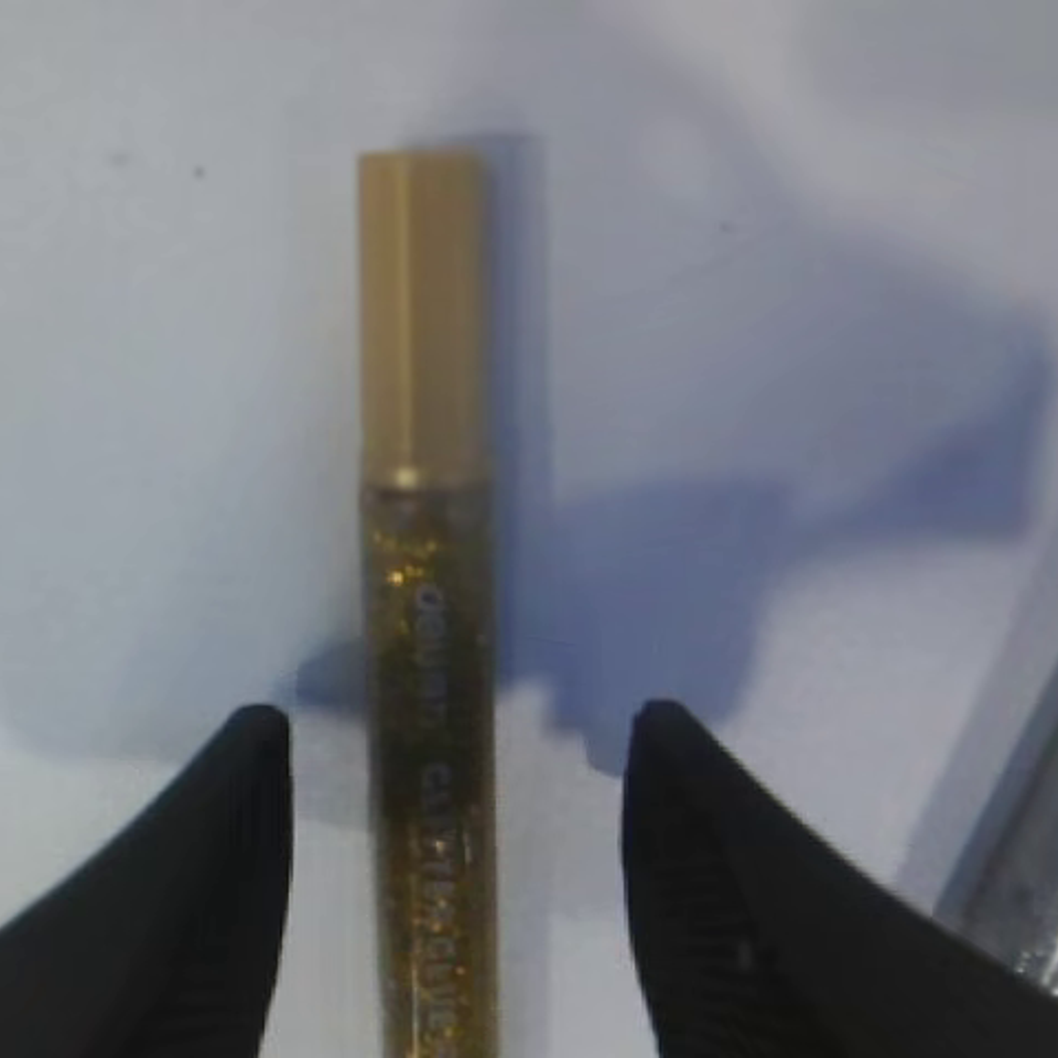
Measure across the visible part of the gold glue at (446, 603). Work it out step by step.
True span ≈ 1.5 cm
Edge pixels: (362, 604), (495, 603)
Apparent span = √((495 − 362)² + (604 − 603)²) = 133 px
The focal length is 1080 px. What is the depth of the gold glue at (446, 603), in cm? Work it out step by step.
Distance = focal length × true span / apparent span = 1080 × 1.5 / 133 = 12.2 cm
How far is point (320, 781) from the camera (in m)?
0.132
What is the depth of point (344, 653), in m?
0.128
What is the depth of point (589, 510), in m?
0.124
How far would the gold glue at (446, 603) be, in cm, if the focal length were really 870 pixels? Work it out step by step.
Distance = focal length × true span / apparent span = 870 × 1.5 / 133 = 9.8 cm
